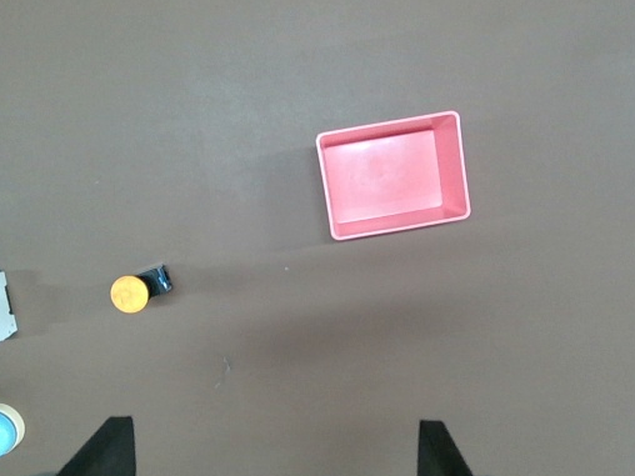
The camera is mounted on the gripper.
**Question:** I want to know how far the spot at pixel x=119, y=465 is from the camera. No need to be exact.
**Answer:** 5 in

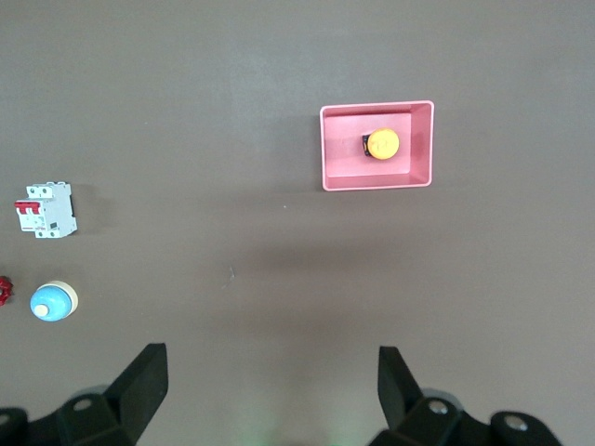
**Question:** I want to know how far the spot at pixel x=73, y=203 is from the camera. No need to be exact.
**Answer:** 22 in

